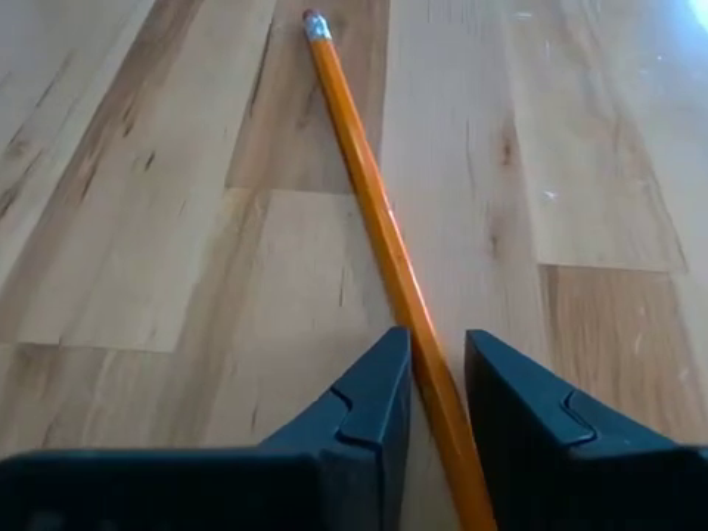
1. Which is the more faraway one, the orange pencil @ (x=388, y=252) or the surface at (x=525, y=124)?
The surface at (x=525, y=124).
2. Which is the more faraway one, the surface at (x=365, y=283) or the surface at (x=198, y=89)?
The surface at (x=198, y=89).
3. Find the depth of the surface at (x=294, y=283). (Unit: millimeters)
About 118 millimeters.
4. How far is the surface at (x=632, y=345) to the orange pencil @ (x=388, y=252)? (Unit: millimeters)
About 64 millimeters.
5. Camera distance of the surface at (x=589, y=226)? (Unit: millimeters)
About 130 millimeters.
